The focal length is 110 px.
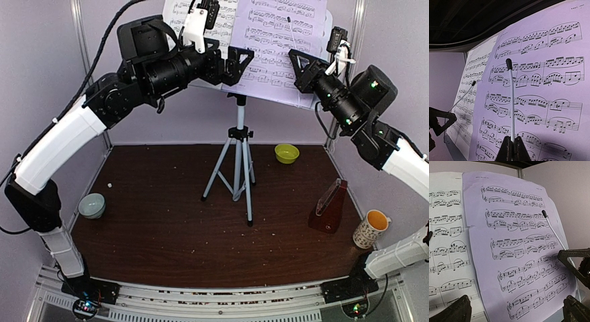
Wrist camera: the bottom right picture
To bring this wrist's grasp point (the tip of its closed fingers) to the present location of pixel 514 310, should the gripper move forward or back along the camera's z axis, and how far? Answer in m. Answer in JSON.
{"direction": "forward", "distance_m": 0.051}

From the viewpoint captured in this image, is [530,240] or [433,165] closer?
[530,240]

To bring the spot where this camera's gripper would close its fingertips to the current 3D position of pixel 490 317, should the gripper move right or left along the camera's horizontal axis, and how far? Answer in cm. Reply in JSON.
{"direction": "left", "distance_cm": 3.3}

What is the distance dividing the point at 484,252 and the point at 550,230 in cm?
15.5

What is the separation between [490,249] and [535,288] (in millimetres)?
95

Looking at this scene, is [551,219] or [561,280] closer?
[561,280]

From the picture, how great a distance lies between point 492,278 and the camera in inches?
5.69

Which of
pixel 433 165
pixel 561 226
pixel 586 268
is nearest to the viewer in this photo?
pixel 586 268

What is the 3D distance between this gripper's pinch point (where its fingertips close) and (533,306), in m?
0.086

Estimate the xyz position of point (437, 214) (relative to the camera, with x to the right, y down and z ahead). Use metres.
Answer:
(-0.101, -0.038, 0.134)

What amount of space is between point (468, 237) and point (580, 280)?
19.2 cm

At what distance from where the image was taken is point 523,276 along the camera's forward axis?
169 mm

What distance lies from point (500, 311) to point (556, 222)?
22.7 cm

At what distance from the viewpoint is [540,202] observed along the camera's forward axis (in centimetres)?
24.6

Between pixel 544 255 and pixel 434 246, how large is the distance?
18.0 cm

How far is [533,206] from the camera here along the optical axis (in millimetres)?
230

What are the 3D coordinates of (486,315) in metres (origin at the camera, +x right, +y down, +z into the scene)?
(-0.032, 0.096, 0.125)

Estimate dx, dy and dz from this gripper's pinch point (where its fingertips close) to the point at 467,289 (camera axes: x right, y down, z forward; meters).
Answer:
(-0.060, 0.004, 0.035)

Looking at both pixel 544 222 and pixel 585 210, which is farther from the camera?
pixel 585 210

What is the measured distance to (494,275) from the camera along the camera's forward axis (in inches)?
5.81

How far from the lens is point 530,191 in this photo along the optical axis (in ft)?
0.780

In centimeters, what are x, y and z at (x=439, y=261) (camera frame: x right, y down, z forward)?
(-8.7, 2.4, 12.1)

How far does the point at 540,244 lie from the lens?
20.7 cm

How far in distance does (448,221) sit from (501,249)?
8.7 cm

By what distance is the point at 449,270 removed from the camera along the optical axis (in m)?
0.124

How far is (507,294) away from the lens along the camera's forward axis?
0.146 metres

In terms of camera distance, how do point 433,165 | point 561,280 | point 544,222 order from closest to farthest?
point 561,280, point 544,222, point 433,165
